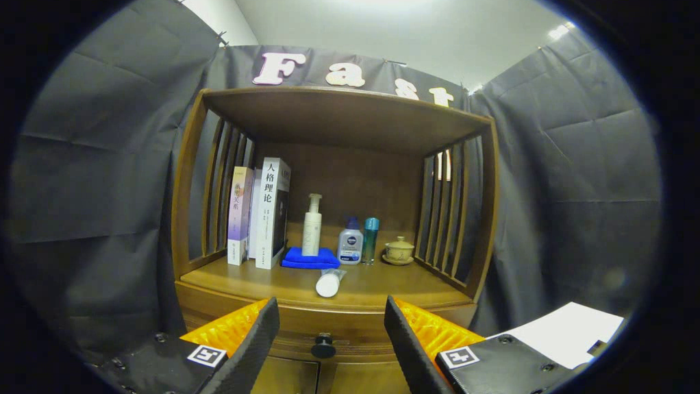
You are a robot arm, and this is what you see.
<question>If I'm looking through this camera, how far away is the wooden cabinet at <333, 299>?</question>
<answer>12.6 in, roughly.</answer>
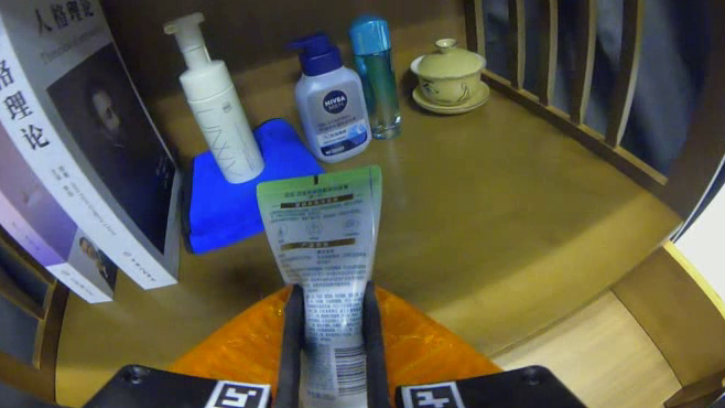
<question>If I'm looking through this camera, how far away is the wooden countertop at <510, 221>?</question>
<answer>10.3 in, roughly.</answer>
